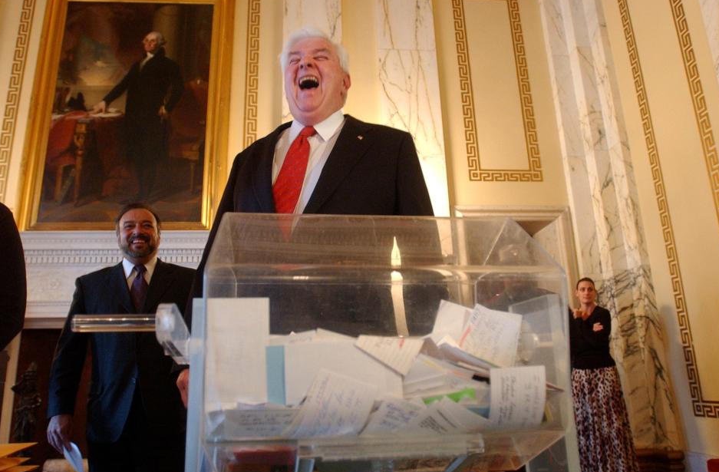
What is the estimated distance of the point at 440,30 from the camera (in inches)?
231

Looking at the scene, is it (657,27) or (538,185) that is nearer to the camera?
(657,27)

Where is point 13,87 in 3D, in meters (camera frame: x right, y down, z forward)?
(-3.17, -1.36, 5.32)

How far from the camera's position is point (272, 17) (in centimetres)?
575

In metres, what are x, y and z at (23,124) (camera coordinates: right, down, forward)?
(-3.02, -1.00, 5.24)

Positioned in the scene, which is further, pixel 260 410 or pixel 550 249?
pixel 550 249

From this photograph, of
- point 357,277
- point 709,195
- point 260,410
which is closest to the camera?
point 260,410

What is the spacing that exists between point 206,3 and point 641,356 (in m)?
5.09

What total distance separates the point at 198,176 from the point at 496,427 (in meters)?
4.87

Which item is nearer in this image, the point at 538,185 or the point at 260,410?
the point at 260,410

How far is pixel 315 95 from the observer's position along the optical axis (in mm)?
1496

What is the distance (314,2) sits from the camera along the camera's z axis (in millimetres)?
5588

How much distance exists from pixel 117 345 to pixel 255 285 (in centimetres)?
181

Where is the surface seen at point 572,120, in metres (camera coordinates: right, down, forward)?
(2.05, -1.10, 5.62)

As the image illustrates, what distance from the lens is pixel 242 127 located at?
17.6 feet

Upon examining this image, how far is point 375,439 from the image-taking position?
713 millimetres

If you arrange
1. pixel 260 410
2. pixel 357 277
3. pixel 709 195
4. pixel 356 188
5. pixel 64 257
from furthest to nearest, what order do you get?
pixel 64 257 > pixel 709 195 > pixel 356 188 > pixel 357 277 > pixel 260 410

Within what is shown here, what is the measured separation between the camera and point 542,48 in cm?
593

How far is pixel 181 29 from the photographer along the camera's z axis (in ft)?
18.6

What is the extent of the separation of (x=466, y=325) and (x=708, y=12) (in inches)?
167

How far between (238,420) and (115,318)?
0.90 feet

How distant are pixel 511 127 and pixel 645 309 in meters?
2.06

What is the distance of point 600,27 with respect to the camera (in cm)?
544
